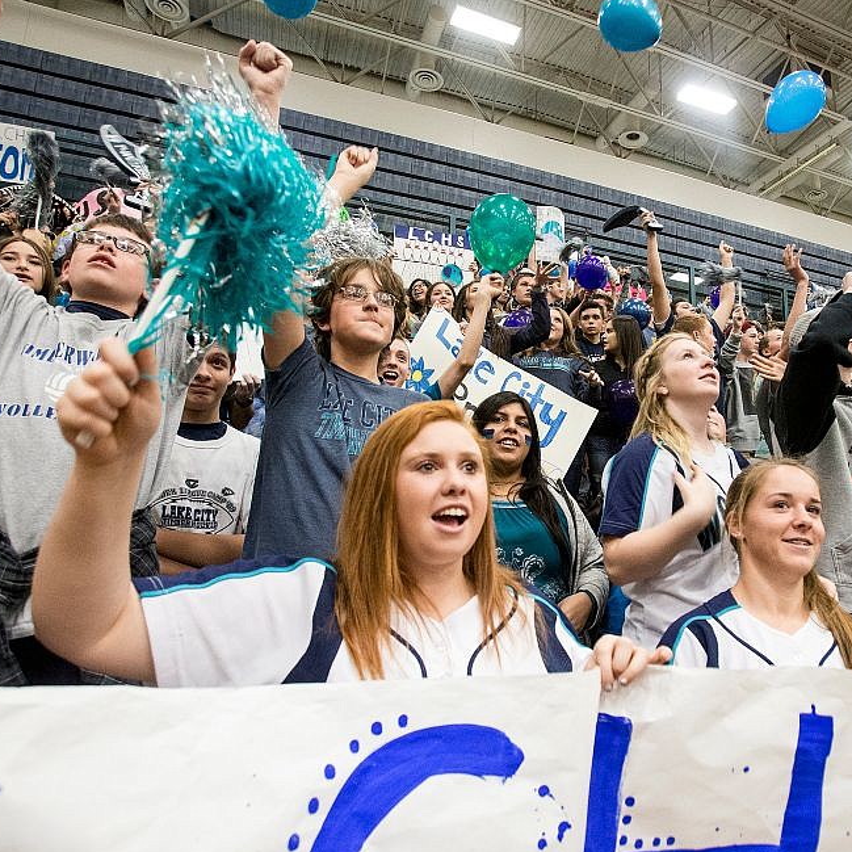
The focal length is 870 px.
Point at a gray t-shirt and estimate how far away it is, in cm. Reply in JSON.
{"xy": [22, 402], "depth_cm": 143.7}
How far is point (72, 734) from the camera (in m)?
0.89
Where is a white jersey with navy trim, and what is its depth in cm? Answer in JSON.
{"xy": [309, 638], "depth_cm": 114.1}
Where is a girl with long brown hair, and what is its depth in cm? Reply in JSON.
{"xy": [309, 600], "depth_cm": 116.9}
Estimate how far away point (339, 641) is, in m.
1.16
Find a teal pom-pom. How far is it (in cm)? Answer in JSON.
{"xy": [233, 215], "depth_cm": 97.7}
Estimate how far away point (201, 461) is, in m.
1.99
